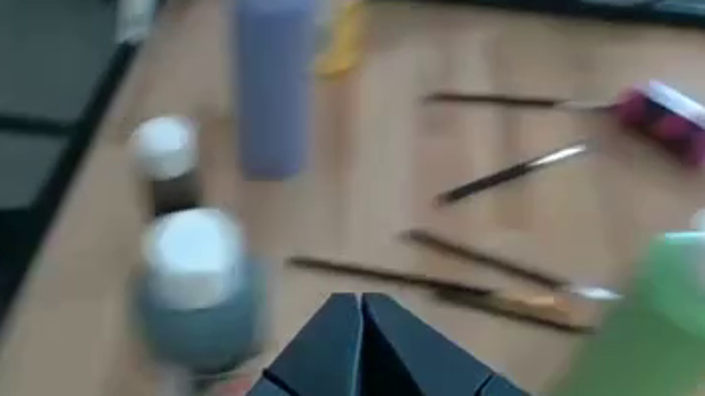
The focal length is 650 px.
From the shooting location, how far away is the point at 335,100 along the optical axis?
1.709ft

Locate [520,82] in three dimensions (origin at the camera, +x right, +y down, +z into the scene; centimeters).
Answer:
(14.1, -9.7, 55.9)

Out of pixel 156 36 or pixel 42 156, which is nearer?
pixel 156 36

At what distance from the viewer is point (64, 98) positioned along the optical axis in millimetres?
1651

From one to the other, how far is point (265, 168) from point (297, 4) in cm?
12.3

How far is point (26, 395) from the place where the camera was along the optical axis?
1.076 ft

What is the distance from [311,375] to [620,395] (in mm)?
246

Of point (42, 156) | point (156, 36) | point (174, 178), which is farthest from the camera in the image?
point (42, 156)

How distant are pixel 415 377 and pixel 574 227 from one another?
1.309ft

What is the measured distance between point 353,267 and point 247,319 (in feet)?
0.61

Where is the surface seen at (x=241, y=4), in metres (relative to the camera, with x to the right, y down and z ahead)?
(-0.063, -0.108, 0.362)

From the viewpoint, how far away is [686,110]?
0.50 meters

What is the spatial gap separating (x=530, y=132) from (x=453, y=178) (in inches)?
3.43

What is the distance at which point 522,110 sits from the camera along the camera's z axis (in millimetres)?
533

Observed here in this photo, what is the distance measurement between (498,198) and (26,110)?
1.50 m

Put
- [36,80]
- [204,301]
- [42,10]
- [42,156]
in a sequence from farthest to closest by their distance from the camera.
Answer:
[42,10] → [36,80] → [42,156] → [204,301]

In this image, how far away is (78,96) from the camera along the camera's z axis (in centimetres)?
165.8

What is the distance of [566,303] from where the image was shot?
40.5 cm

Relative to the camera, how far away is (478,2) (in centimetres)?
63.3

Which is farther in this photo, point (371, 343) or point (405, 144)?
point (405, 144)

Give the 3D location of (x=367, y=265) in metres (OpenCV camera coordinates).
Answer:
(0.009, 0.043, 0.411)

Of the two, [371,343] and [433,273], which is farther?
[433,273]

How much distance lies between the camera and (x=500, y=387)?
74 mm
